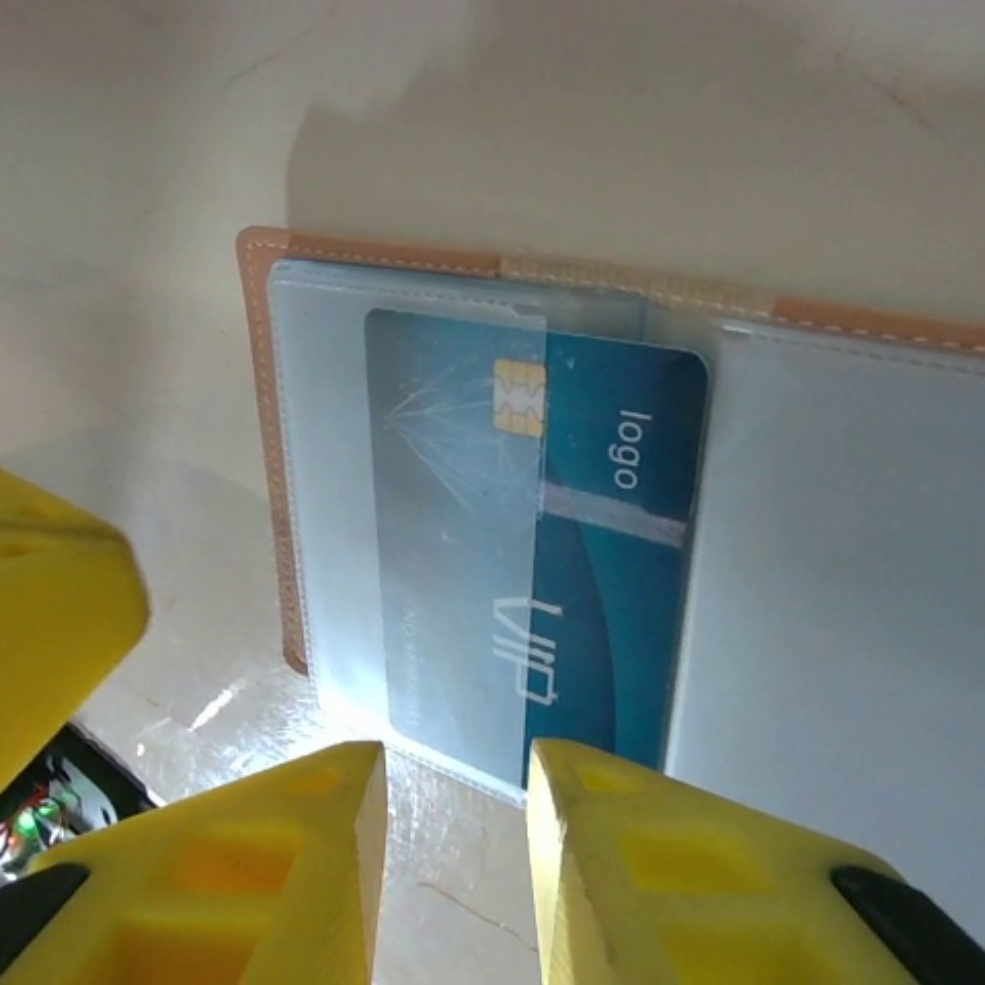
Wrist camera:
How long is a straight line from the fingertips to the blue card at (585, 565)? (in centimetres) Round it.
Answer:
4 centimetres
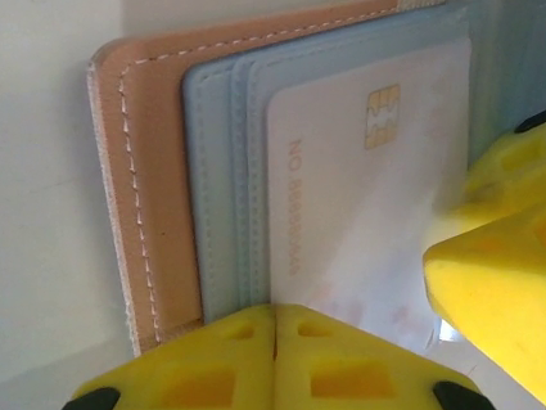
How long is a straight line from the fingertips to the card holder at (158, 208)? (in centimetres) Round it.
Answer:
3 centimetres
